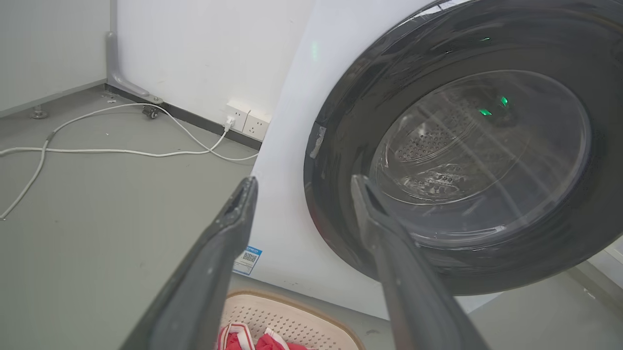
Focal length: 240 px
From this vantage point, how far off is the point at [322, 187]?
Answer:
It's 36.5 centimeters away.
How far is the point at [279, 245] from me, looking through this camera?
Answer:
Maybe 49.8 centimeters.
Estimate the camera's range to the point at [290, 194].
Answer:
Close to 41.3 centimeters.
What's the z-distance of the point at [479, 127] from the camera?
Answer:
Its depth is about 36.6 centimeters.
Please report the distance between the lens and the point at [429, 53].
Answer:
Looks like 26.0 centimeters.
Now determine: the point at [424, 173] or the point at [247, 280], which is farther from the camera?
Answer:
Probably the point at [247, 280].
